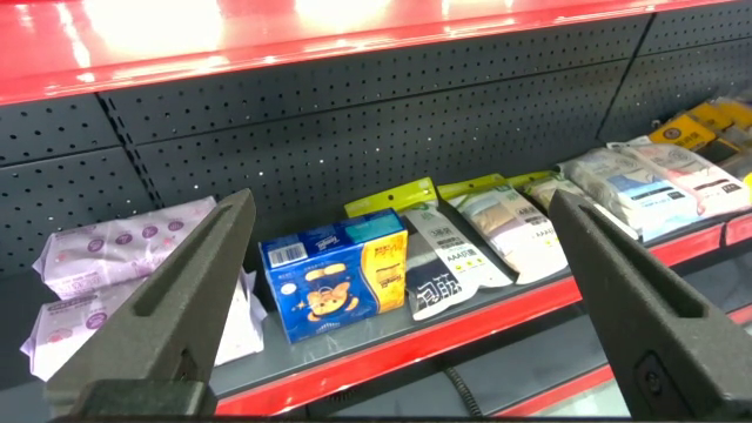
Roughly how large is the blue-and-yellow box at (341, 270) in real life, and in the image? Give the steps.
Real size ≈ 15.9 cm
Edge pixels: (272, 294), (405, 250)
Apparent size = √((405 - 272)² + (294 - 250)²) = 140 px
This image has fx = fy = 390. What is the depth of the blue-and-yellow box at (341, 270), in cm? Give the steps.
Depth = focal length × real size / apparent size = 390 × 15.9 / 140 = 44.3 cm
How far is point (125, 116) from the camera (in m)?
0.471
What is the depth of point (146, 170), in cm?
51.9
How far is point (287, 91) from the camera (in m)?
0.519
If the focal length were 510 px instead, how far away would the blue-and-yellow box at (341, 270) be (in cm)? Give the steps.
Depth = focal length × real size / apparent size = 510 × 15.9 / 140 = 57.9 cm
